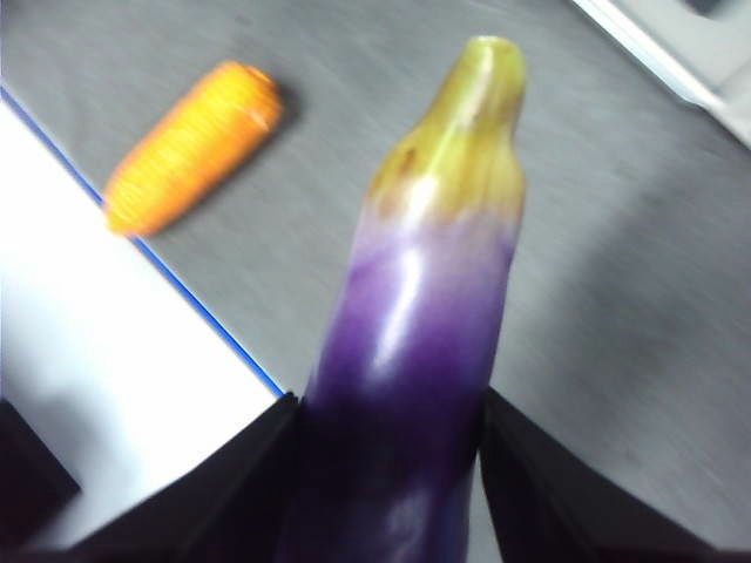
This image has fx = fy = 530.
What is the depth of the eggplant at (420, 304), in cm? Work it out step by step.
Actual size: about 3.2 cm
Edges: (343, 292), (501, 318)
Size in the image = sqrt((501 - 343)^2 + (318 - 292)^2) = 160 px
Distance = focal length * actual size / size in the image = 530 * 3.2 / 160 = 10.6 cm
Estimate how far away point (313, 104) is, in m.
0.36
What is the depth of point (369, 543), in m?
0.10
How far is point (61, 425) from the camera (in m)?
0.34
